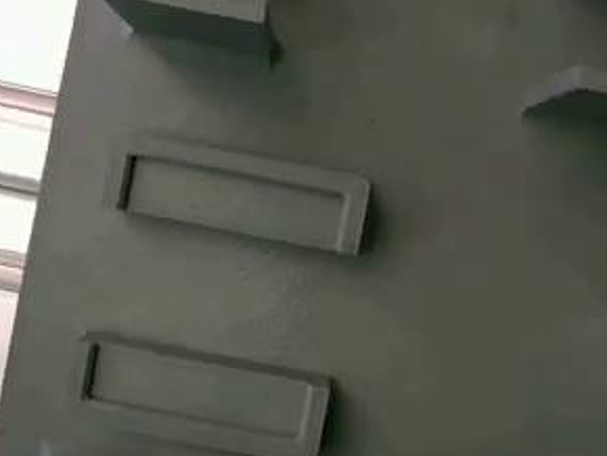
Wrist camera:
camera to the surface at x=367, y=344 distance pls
19.6 cm
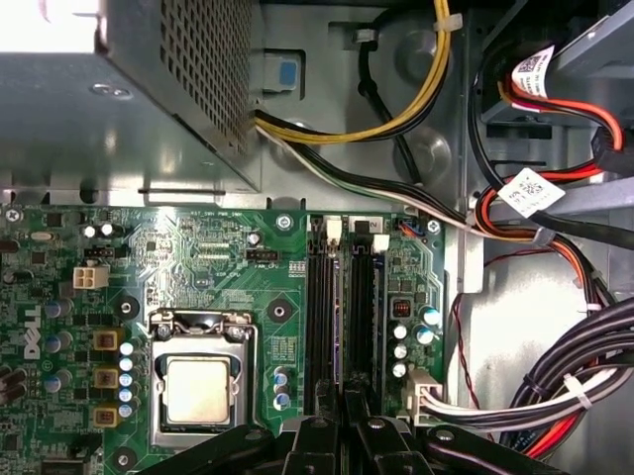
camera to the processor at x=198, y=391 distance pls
18.6 cm
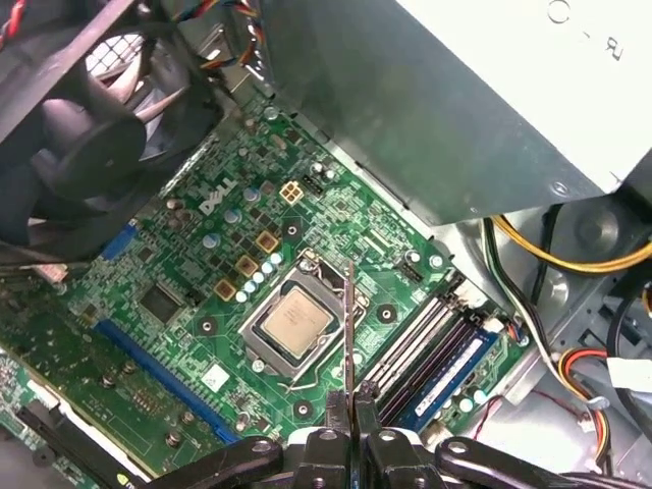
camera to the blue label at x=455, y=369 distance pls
22.1 cm
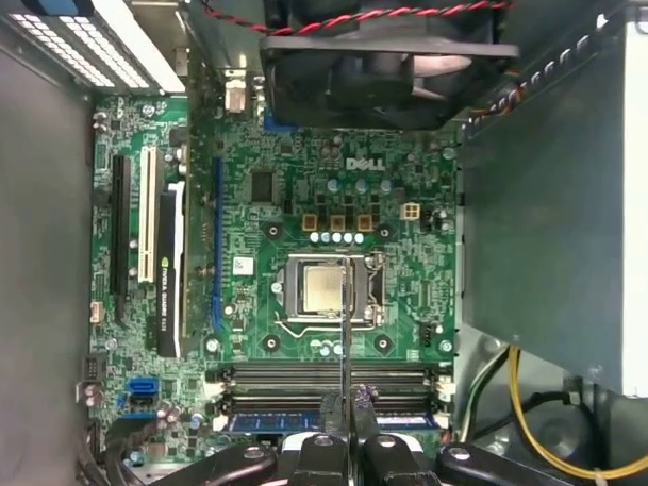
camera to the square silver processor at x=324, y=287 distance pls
27.8 cm
